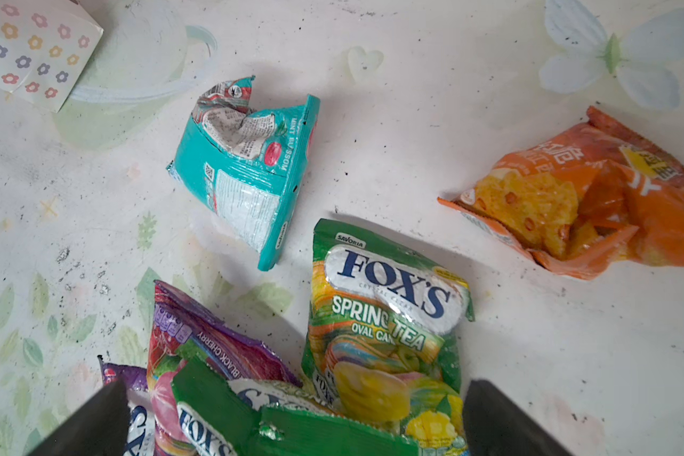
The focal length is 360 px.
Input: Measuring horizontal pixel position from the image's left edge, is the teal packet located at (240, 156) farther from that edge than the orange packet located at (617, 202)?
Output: No
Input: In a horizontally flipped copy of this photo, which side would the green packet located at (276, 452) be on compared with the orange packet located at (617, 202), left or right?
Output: Right
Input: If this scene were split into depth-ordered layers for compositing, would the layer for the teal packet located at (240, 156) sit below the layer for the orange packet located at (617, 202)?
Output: Yes
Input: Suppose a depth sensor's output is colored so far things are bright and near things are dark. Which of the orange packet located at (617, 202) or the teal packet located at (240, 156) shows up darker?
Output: The orange packet
